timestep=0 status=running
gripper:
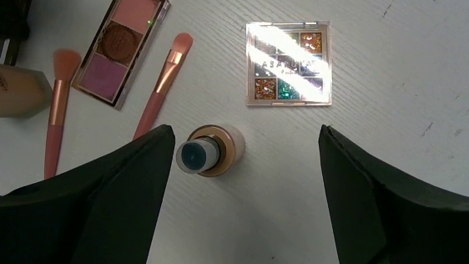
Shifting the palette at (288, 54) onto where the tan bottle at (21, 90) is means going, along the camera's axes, 0.214 meters left, 0.031 meters down and 0.022 meters back.
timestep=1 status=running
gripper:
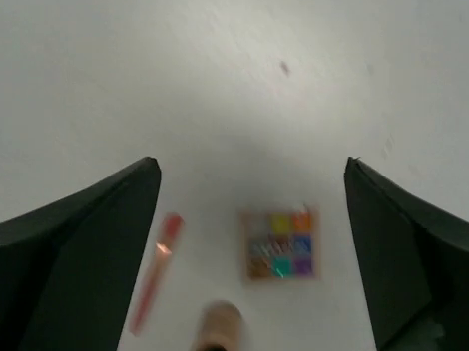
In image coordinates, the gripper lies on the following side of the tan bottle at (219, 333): right.
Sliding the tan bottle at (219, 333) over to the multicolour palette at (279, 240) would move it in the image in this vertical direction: up.
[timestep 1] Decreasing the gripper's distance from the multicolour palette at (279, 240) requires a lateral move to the right.
